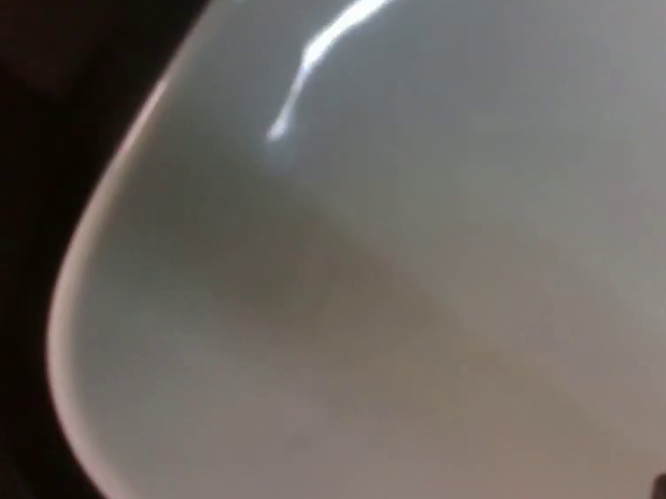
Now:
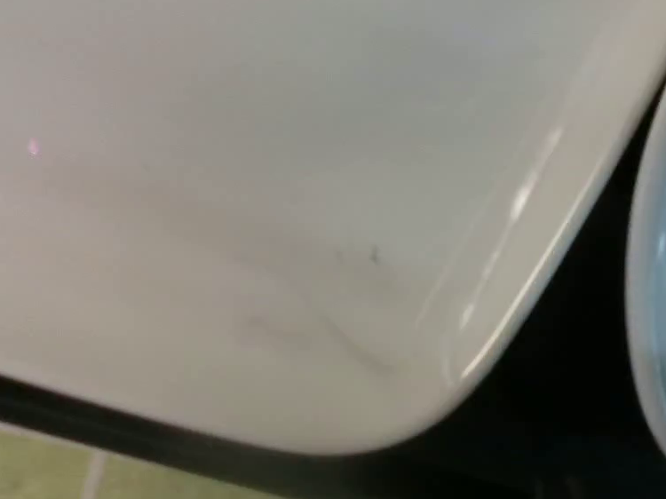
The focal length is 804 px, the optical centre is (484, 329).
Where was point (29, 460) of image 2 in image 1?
out of view
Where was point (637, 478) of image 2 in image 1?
out of view
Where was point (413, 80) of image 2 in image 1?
out of view
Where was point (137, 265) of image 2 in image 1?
out of view
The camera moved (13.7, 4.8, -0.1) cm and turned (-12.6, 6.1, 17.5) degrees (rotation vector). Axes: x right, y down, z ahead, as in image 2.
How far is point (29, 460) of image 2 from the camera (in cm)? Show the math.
Same point in image 1: out of view, so can't triangulate
Depth by eye ≈ 18.8 cm
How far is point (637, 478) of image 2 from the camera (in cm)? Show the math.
Same point in image 1: out of view, so can't triangulate
Depth by eye ≈ 20.7 cm
